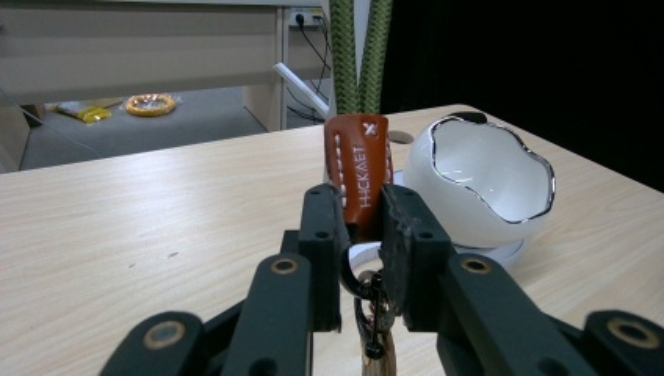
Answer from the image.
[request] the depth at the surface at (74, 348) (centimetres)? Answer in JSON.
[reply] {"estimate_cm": 22.1}
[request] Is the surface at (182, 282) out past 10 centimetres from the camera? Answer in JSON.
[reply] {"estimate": true}
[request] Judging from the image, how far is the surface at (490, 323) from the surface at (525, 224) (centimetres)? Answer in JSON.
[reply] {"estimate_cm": 25.5}
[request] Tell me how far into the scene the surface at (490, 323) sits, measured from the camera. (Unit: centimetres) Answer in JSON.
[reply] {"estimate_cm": 5.4}
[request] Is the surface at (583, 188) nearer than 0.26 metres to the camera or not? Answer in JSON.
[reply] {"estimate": false}
